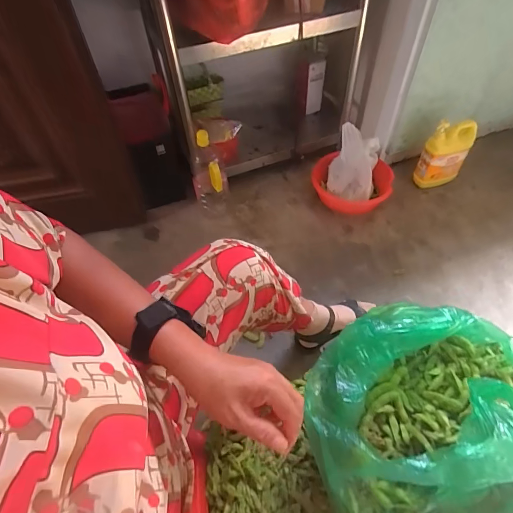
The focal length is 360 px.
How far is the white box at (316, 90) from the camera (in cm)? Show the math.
Edges: (317, 60), (312, 113)
Real size ~ 19.4 cm
Size in the image = sqrt((317 - 312)**2 + (113 - 60)**2) = 53 px
Distance from the camera = focal length * real size / size in the image = 360 * 19.4 / 53 = 131.8 cm
